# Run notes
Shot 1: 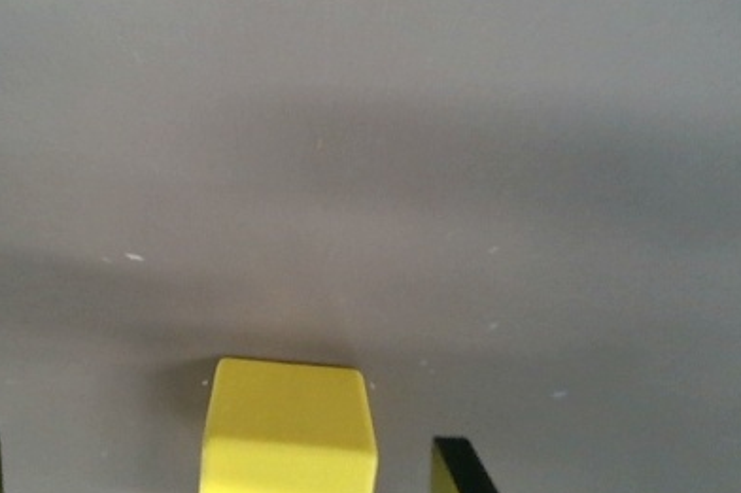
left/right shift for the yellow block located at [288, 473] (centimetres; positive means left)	-1.6
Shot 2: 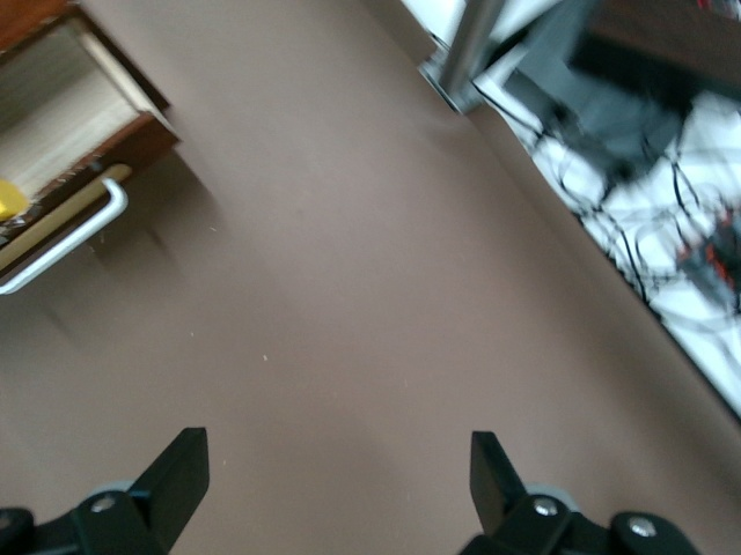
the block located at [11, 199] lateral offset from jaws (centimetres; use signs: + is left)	33.0
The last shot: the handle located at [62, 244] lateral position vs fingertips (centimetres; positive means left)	28.3
